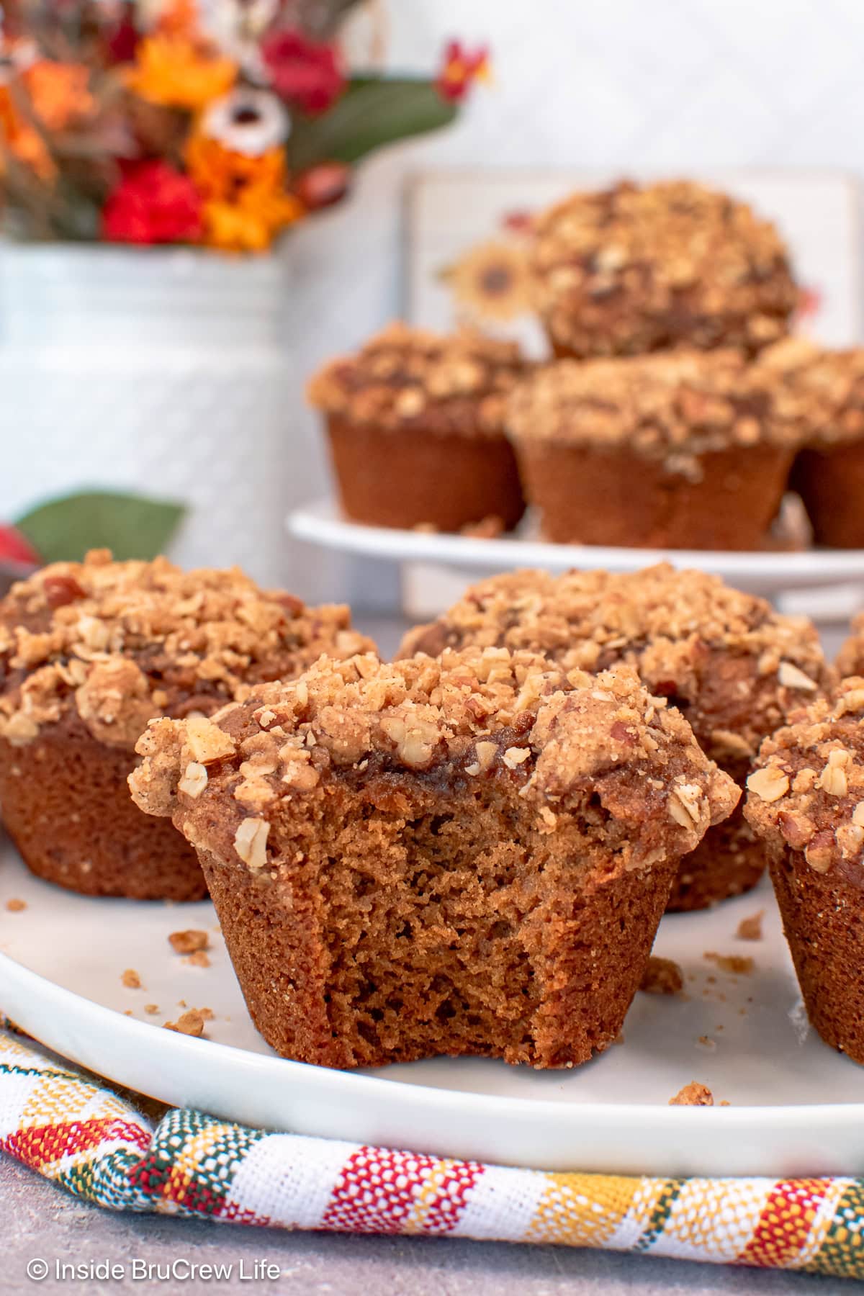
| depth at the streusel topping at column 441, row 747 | 29.9 cm. |
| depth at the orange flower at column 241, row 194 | 51.3 cm. |
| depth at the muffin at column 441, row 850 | 30.4 cm. |
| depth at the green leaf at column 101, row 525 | 48.8 cm. |
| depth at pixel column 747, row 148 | 58.2 cm. |
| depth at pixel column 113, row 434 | 53.5 cm. |
